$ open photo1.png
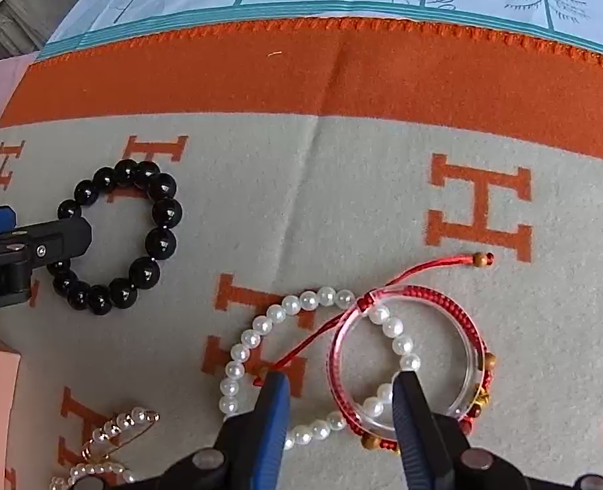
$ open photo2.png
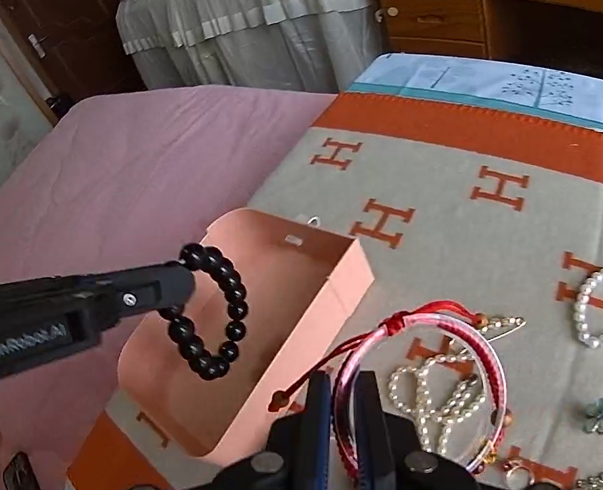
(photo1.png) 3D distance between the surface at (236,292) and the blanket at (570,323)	0.141 m
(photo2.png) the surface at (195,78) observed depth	1.775 m
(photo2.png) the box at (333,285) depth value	0.261 m
